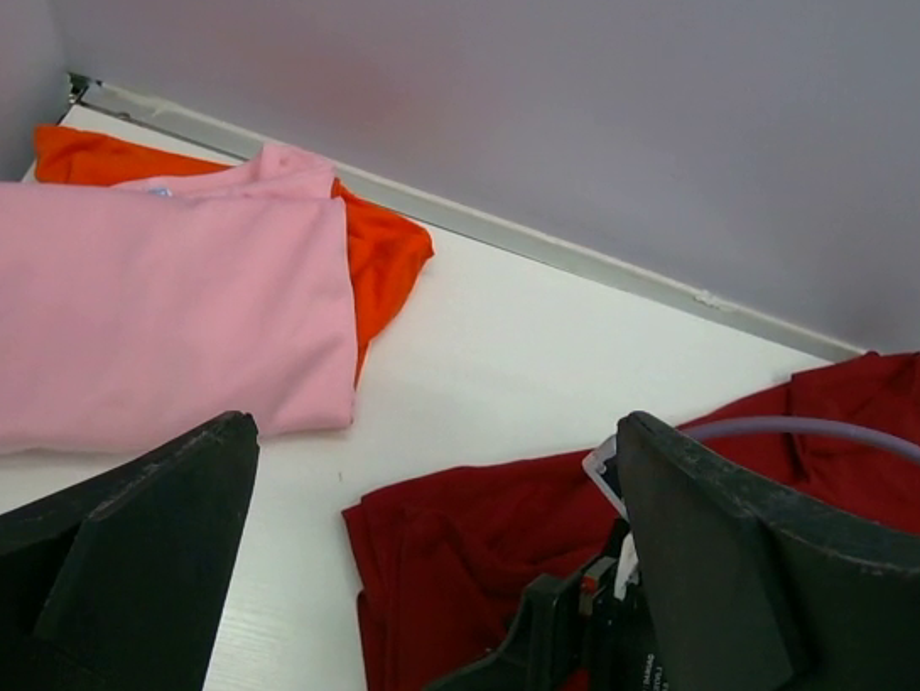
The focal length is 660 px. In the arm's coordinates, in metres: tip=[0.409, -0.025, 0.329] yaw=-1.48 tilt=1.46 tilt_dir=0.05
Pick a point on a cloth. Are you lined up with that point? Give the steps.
Cloth: pixel (449, 546)
Where the gripper would land if lowered straight down: (289, 638)
Offset right in the picture ≈ 0.097 m
Offset up in the picture ≈ 0.061 m
Picture right, in the arm's axes = (cos(yaw), sin(yaw)) = (cos(-1.48), sin(-1.48)) = (0.091, -0.996)
Picture up, in the arm's axes = (-sin(yaw), cos(yaw)) = (0.996, 0.091)
Move = offset right * picture right + offset up * picture up = 0.097 * (0.091, -0.996) + 0.061 * (0.996, 0.091) = (0.070, -0.091) m
Goal = tip + move = (0.409, -0.025) + (0.070, -0.091) = (0.479, -0.116) m
Distance to move = sqrt(0.070^2 + (-0.091)^2) = 0.115 m
Lined up (within 0.02 m)? 0.115 >= 0.02, so no
